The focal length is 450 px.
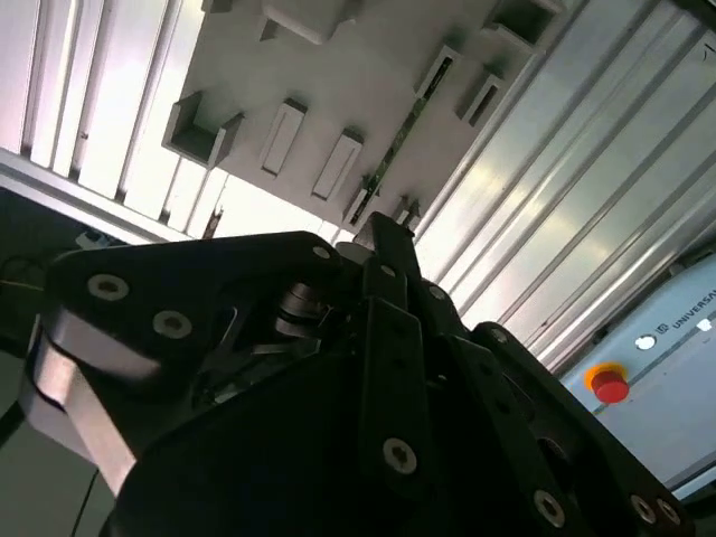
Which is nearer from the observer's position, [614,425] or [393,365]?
[393,365]

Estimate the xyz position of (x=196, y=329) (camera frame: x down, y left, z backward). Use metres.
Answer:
(0.011, 0.028, -0.077)

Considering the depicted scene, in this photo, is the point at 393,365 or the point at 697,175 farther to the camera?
the point at 697,175

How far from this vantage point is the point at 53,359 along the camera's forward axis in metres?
0.07

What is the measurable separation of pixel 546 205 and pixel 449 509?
0.34m

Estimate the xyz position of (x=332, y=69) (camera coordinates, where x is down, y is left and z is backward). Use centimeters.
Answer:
(-13.6, 1.6, -30.8)

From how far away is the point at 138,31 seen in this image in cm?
30.9

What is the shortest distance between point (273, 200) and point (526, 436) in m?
0.32

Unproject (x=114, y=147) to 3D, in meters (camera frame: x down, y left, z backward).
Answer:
(-0.095, 0.195, -0.354)

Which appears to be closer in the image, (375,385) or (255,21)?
(375,385)

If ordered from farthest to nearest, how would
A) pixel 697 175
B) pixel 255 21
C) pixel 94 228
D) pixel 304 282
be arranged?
pixel 94 228 > pixel 697 175 > pixel 255 21 > pixel 304 282

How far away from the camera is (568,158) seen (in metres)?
0.34

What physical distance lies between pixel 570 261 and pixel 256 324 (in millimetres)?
349

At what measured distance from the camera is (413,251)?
0.15 meters

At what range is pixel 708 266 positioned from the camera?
0.35m

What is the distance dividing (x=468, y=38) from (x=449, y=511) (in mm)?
300

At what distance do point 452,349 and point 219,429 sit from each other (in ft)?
0.18

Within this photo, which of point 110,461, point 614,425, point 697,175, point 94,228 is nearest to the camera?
point 110,461

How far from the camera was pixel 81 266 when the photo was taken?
77 mm

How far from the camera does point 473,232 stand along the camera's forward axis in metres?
0.38

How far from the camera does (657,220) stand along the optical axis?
14.27 inches

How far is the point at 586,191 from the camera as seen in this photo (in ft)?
1.16

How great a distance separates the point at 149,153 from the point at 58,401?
32.3 cm
